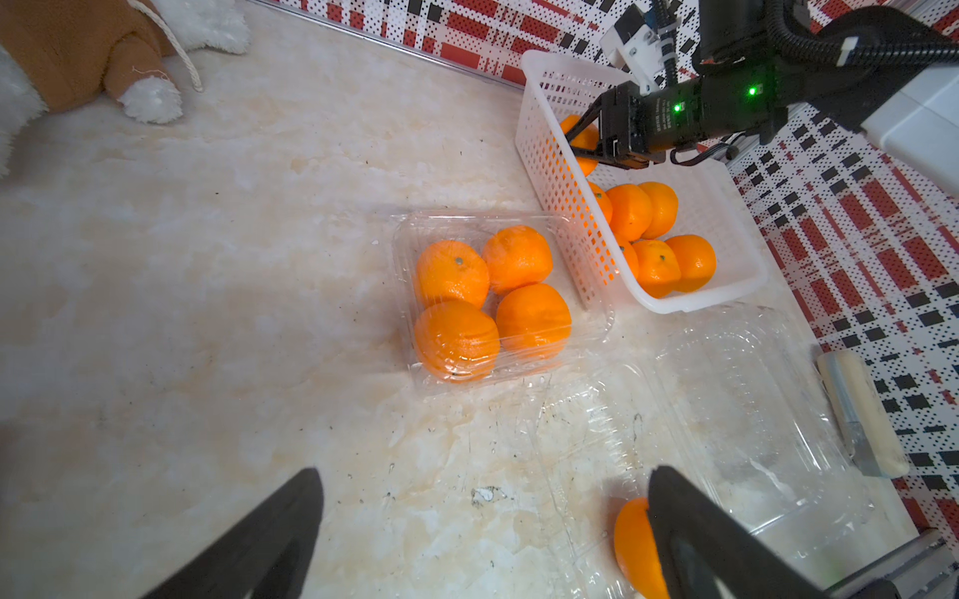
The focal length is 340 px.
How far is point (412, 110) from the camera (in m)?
0.450
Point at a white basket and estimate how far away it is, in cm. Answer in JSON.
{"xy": [567, 82], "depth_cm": 47.4}
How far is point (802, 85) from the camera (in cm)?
25.2
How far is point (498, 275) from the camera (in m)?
0.333
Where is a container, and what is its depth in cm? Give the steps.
Location: (424, 227)
Edge pixels: (487, 212), (517, 377)
Size in pixels = √((517 − 487)² + (377 − 212)²) = 168 px
True size ≈ 19.3 cm
Distance = focal length × true size ÷ size in pixels = 340 × 19.3 ÷ 168 = 39.1 cm
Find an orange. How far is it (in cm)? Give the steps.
Location: (517, 254)
Edge pixels: (508, 228), (525, 284)
Size in pixels = √((525 − 508)² + (284 − 228)²) = 59 px
True size ≈ 5.6 cm
Distance = focal length × true size ÷ size in pixels = 340 × 5.6 ÷ 59 = 32.3 cm
